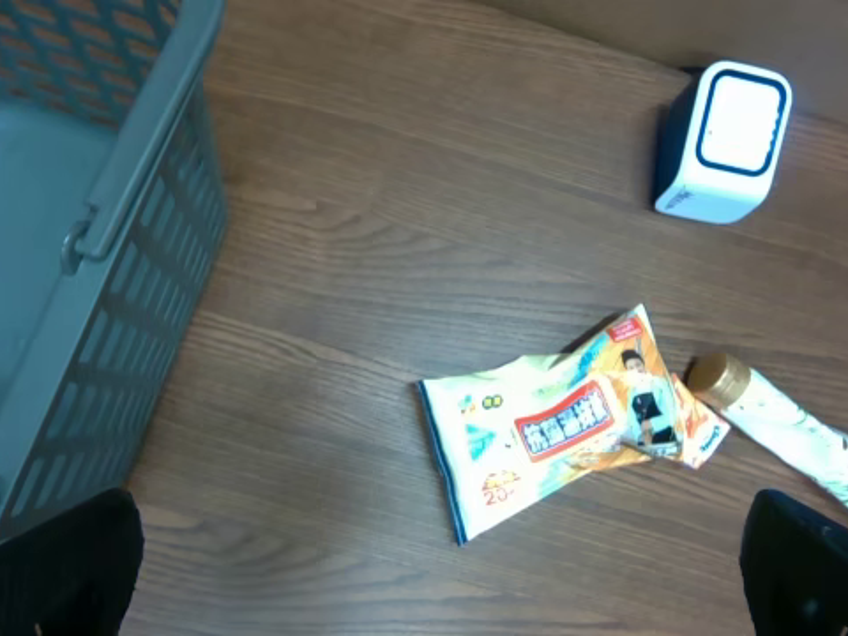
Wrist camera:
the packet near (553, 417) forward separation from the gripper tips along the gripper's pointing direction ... 0.32 m
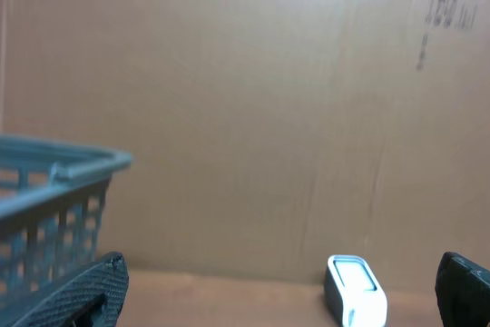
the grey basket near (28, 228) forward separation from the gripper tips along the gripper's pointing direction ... 0.08 m
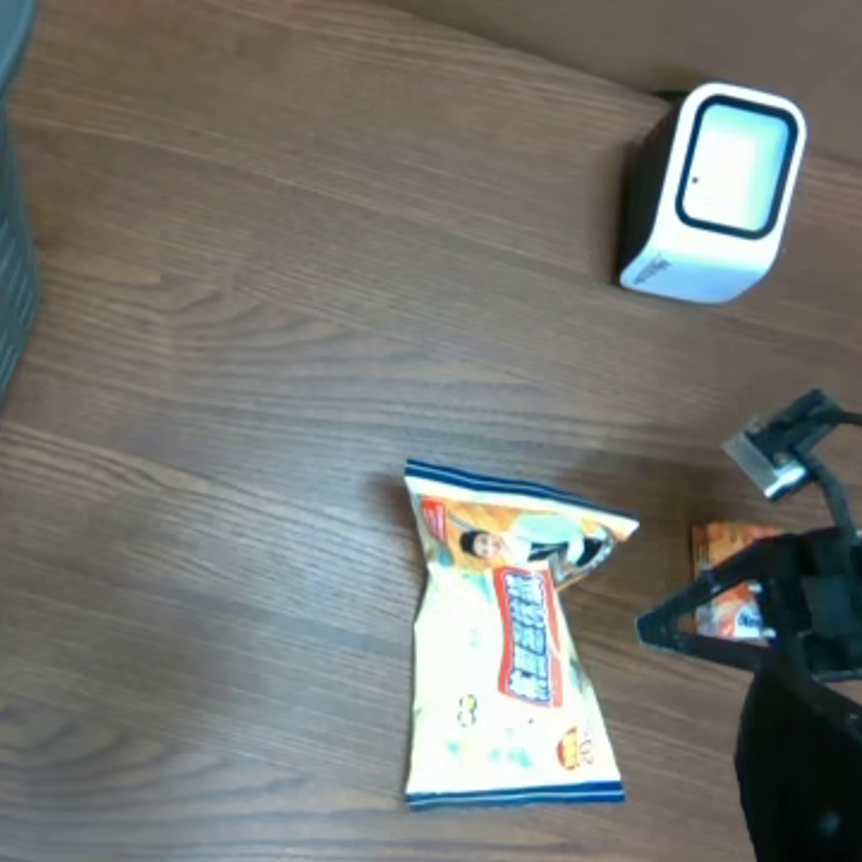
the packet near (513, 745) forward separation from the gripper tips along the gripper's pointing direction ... 0.27 m
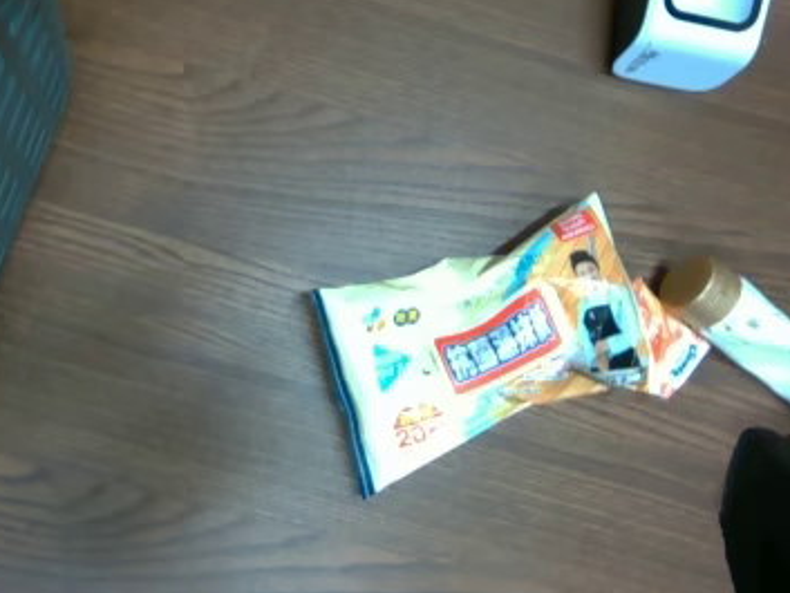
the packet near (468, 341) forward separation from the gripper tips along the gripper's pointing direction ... 0.32 m
